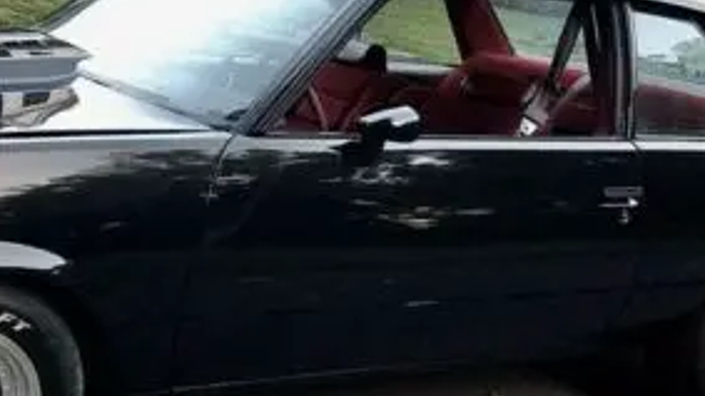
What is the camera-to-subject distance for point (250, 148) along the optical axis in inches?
131

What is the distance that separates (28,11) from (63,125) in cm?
825

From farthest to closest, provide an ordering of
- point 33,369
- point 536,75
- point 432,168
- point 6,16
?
point 6,16 > point 536,75 > point 432,168 > point 33,369

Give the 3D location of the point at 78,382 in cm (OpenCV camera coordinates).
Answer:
(-71, 48, 312)

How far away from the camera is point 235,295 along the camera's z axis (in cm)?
332

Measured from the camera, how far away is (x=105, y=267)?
3.07 metres

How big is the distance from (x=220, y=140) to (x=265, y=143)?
0.44ft

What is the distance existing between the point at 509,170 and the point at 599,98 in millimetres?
575

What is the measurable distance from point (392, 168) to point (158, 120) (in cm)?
70

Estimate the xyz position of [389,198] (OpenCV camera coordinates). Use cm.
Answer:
(10, 0, 355)

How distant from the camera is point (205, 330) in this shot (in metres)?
3.30

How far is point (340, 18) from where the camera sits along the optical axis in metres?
3.58

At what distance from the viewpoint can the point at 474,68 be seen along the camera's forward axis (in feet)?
15.2

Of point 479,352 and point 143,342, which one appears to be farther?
point 479,352

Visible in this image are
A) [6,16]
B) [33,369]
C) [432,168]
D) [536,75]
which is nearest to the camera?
[33,369]

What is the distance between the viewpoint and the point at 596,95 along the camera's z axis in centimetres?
423

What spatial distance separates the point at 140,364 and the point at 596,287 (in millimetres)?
1640

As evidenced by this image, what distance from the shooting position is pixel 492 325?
3.93 m

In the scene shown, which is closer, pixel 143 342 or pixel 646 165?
pixel 143 342

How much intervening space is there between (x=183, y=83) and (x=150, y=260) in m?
0.68

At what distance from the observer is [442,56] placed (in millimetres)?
5192

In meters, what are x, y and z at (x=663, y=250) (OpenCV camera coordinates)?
(1.05, 0.18, 4.27)

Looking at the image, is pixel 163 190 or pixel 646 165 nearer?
pixel 163 190
